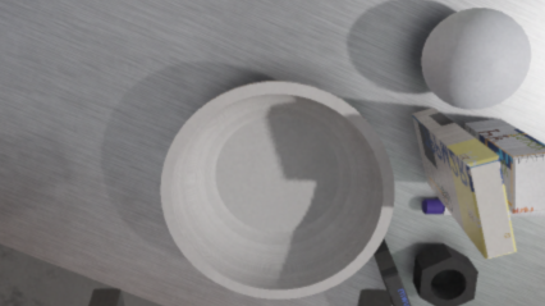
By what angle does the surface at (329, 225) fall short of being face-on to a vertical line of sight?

41°

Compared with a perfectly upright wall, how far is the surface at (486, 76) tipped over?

78°

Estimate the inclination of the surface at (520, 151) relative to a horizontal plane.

88°

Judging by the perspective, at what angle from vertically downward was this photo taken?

18°

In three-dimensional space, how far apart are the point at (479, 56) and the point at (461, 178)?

5 cm

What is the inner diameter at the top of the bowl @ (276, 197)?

9 cm

